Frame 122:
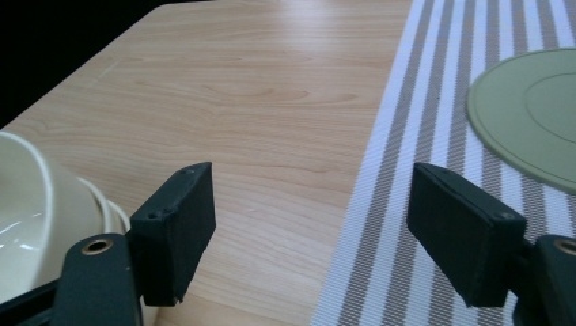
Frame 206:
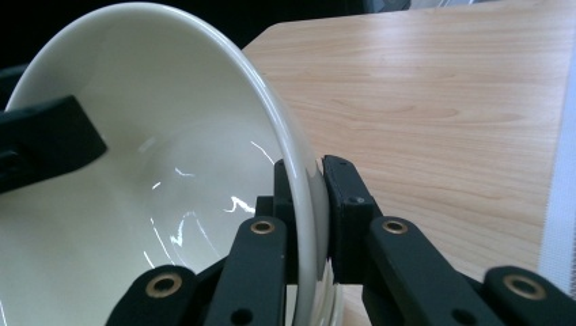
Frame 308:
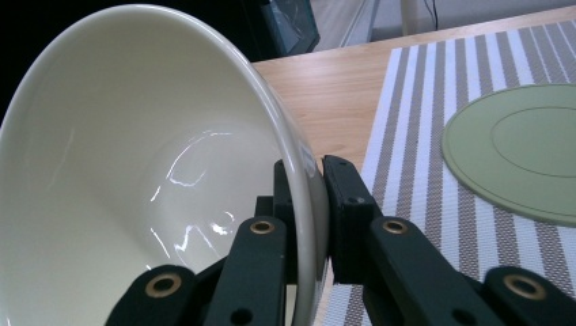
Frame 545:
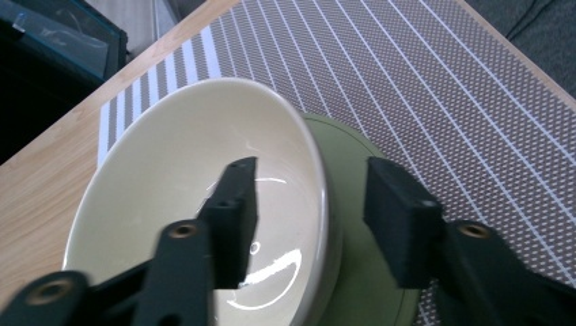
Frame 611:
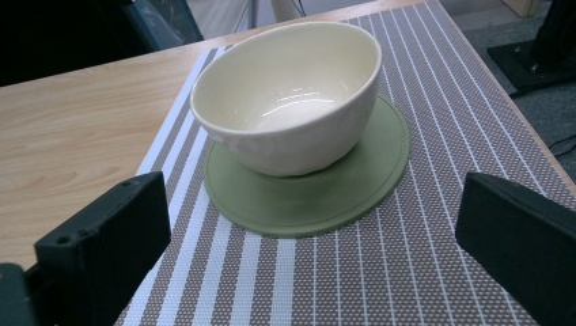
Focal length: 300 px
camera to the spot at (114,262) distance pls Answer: about 64mm
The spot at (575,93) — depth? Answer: about 1046mm
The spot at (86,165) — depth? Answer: about 294mm
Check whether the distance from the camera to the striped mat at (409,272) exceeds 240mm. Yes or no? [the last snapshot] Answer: no
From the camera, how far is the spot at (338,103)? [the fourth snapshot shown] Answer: about 174mm
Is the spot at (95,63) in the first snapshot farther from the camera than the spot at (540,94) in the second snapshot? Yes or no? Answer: yes
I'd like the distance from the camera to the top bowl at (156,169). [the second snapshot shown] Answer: about 179mm
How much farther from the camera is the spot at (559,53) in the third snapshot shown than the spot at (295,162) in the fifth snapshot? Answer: 144mm
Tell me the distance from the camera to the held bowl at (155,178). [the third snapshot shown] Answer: about 183mm
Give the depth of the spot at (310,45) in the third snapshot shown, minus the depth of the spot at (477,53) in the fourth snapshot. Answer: 1840mm
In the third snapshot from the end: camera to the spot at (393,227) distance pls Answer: about 72mm
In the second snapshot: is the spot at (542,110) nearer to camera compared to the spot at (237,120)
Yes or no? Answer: no
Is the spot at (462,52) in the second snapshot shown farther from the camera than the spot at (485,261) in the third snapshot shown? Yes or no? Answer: yes
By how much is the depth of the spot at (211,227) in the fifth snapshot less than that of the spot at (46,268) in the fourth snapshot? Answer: 50mm
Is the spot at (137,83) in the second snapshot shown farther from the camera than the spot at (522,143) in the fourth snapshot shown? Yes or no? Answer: yes
